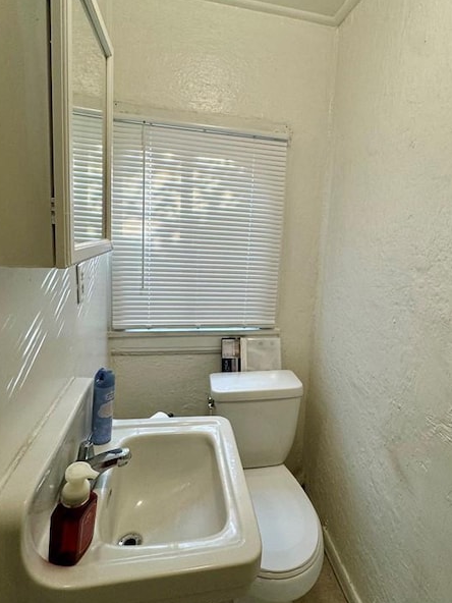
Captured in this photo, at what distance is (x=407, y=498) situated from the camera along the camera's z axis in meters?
1.01

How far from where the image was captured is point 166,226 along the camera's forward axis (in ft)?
5.08

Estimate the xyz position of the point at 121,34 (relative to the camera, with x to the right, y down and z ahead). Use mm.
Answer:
(-423, -1114, 1377)

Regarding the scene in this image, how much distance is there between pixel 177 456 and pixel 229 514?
13.4 inches

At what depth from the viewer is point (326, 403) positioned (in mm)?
1584

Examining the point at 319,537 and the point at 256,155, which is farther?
the point at 256,155

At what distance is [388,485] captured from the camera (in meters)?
1.11

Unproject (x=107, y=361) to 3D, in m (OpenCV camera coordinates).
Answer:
(-0.52, 0.26, 1.61)

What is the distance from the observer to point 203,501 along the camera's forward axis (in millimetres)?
1028

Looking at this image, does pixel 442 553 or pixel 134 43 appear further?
pixel 134 43

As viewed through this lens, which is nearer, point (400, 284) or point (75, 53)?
point (75, 53)

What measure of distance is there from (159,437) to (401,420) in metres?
0.78

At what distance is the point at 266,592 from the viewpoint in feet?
3.57

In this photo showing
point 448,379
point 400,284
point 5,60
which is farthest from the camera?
point 400,284

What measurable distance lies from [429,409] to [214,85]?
1521 mm

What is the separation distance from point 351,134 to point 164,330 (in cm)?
123

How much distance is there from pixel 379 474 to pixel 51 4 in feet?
4.88

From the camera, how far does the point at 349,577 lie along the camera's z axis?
4.50 feet

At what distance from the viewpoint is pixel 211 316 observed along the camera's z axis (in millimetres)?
1687

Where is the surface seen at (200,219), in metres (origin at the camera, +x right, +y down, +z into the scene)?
(-0.11, -0.39, 1.56)

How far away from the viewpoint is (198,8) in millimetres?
1380

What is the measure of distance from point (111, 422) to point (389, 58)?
1.55 metres

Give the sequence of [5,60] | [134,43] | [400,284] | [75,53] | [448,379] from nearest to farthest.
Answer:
[5,60] → [75,53] → [448,379] → [400,284] → [134,43]
